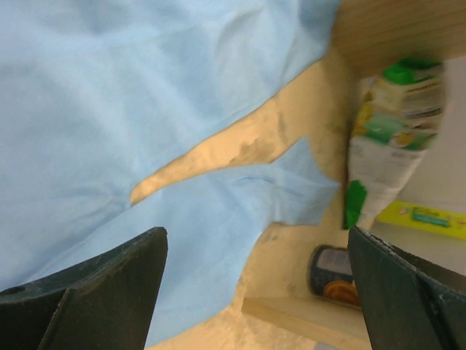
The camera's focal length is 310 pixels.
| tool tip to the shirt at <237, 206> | 117 mm |
